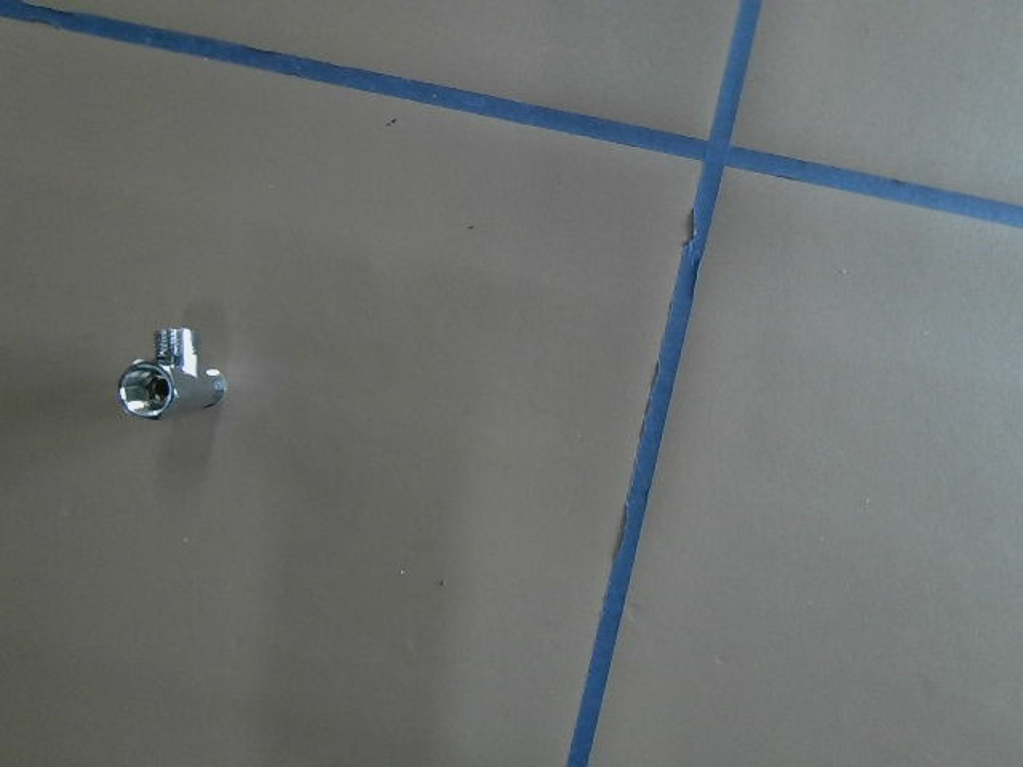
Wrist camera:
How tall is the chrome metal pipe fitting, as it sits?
It's 5 cm tall.
